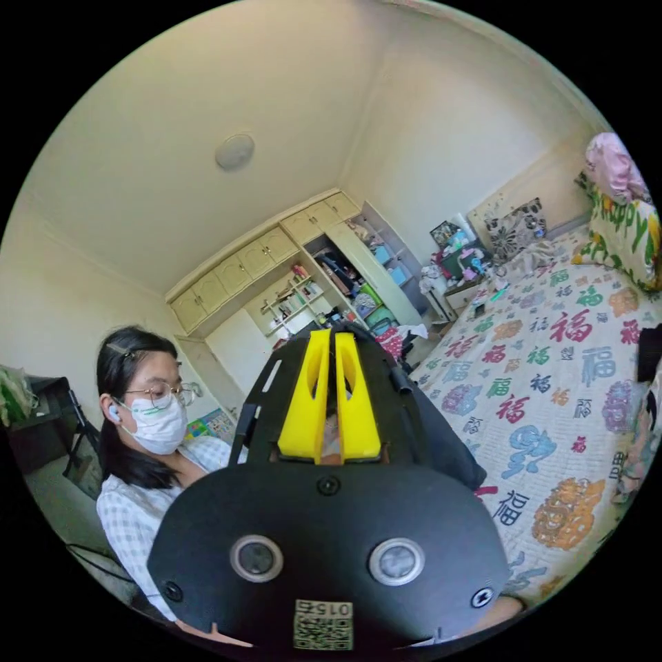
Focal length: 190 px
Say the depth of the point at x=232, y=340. About 2.97 meters.
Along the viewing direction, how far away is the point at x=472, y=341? About 0.97 meters.
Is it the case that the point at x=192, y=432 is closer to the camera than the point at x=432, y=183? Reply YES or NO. YES.
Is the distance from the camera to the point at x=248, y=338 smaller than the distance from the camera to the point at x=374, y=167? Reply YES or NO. NO.
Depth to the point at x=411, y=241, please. About 2.54 meters.
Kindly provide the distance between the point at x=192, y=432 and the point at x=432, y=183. About 3.47 meters.
